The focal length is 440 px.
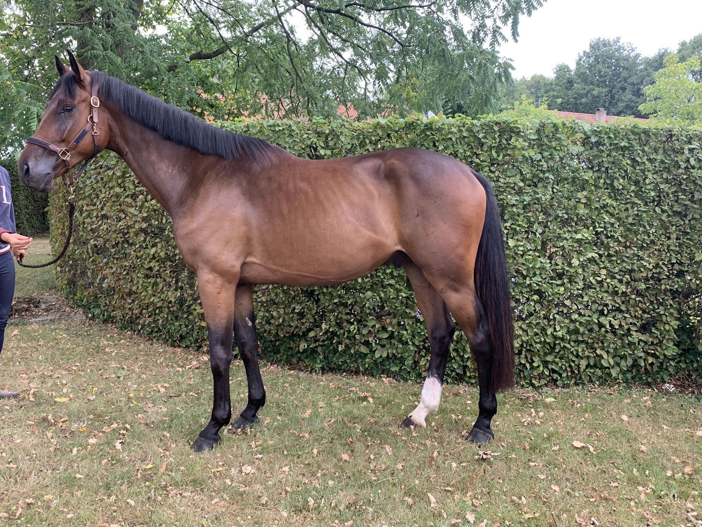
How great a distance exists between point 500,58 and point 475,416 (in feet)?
18.0

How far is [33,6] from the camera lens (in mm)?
5457

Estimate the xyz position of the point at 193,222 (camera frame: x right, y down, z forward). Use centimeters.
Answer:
(-112, -29, 309)

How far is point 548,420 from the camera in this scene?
12.3 ft

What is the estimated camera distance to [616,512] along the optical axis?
2.52m

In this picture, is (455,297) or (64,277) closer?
(455,297)

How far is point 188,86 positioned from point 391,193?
514 centimetres

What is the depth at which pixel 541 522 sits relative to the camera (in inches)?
96.1

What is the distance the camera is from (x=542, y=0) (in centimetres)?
579

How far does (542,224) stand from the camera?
4.43 meters

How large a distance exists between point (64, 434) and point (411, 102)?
686cm

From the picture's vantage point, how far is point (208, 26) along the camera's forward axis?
848 centimetres

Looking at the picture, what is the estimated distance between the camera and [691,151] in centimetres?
429

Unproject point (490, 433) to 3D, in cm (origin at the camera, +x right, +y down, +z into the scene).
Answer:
(108, 132, 338)

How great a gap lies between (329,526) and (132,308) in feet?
16.2

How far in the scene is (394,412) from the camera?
154 inches

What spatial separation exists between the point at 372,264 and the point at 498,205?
1.85 m

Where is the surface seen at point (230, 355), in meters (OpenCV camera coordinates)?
(-0.90, 0.69, 3.26)

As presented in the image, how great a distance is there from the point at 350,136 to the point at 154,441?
11.0 feet

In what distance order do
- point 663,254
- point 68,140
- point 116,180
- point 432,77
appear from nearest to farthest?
point 68,140 < point 663,254 < point 116,180 < point 432,77

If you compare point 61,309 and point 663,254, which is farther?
point 61,309

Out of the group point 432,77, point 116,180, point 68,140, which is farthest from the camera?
point 432,77
